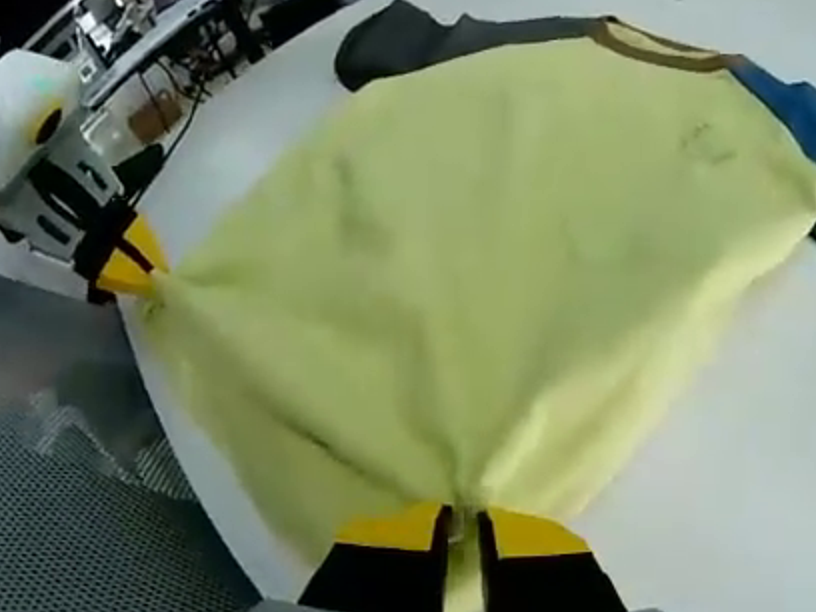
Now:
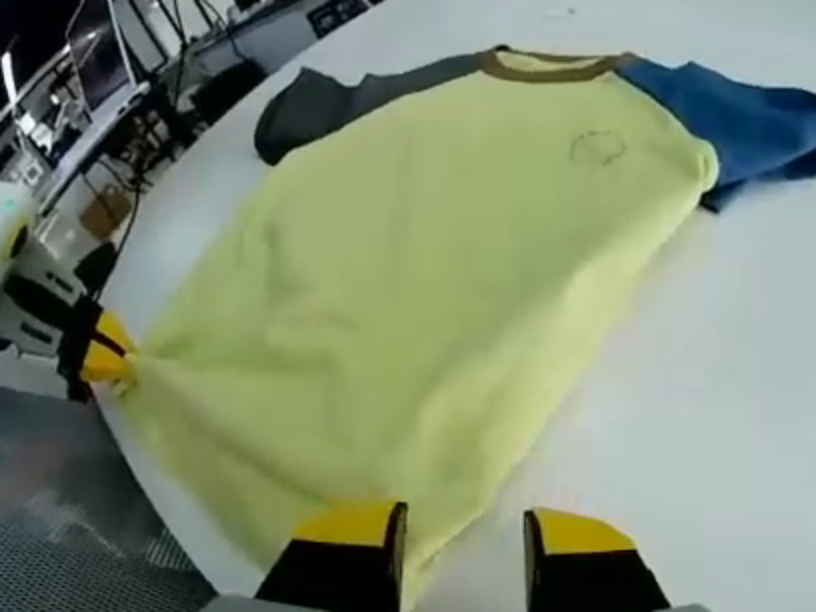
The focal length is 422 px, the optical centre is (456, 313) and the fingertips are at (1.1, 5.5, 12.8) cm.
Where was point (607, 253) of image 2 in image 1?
[716, 263]
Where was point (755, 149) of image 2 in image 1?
out of view
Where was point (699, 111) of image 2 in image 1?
[813, 133]
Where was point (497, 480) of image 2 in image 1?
[580, 505]
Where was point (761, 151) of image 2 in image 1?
out of view
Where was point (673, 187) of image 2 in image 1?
[785, 207]
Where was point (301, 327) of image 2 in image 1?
[372, 276]
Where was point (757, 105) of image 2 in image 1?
out of view
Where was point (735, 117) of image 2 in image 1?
out of view
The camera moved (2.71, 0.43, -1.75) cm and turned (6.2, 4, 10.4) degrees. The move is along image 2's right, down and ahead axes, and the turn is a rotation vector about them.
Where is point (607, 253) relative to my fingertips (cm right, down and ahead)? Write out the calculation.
In image 1: (716, 263)
Lens distortion: too large to triangulate
Depth ≈ 17.5 cm
Right of the camera ≈ 6.6 cm
Down from the camera ≈ -2.6 cm
From the fingertips = (right, down, depth) − fingertips = (6.6, -2.6, 17.5) − (1.1, 5.5, 12.8) = (5.5, -8.1, 4.7) cm
Between the fingers? no
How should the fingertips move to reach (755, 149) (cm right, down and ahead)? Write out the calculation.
In image 1: out of view, so can't triangulate
Depth ≈ 17.2 cm
Right of the camera ≈ 16.0 cm
Down from the camera ≈ -8.8 cm
From the fingertips = (right, down, depth) − fingertips = (16.0, -8.8, 17.2) − (1.1, 5.5, 12.8) = (14.9, -14.3, 4.4) cm
Between the fingers? no
